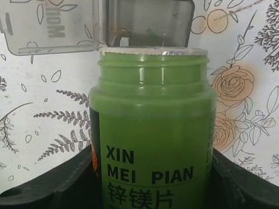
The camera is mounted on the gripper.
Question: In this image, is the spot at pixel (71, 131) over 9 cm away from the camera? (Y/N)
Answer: Y

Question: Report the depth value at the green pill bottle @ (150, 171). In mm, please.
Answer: 86 mm

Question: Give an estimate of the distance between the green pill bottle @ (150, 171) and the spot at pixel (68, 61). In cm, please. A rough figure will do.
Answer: 9 cm

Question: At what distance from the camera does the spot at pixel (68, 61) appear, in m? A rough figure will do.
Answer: 0.15 m

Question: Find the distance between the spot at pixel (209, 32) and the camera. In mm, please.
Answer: 140 mm

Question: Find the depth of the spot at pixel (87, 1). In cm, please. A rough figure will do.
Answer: 13 cm

